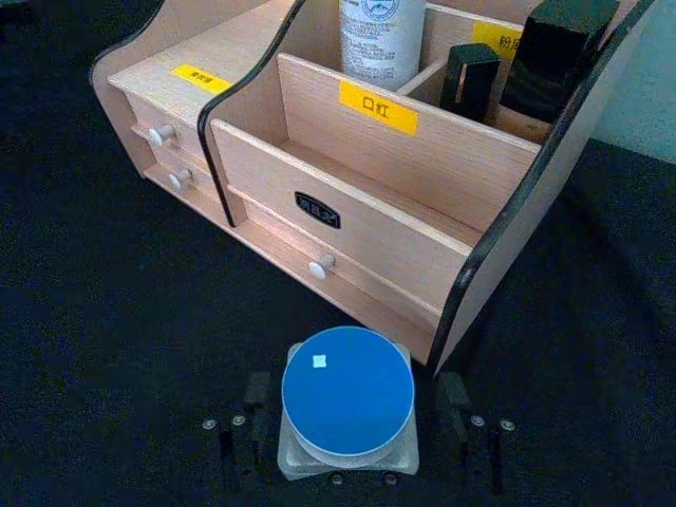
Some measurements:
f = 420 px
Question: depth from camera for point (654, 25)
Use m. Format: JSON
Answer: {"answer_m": 0.287}

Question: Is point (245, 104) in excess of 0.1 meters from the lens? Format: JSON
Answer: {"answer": true}

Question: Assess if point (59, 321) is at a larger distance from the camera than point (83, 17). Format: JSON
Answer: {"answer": false}

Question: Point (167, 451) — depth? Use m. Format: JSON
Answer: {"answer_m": 0.210}

